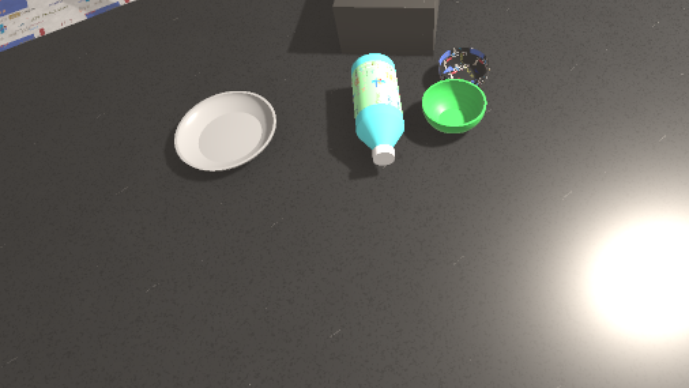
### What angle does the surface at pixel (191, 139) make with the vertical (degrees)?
60

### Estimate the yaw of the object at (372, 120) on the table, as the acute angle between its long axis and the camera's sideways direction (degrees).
87

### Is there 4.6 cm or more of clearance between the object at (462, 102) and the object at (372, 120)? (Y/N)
N

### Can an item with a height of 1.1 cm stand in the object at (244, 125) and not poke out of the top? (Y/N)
Y

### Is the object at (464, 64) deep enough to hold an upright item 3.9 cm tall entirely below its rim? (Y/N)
N

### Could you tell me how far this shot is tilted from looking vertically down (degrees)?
33

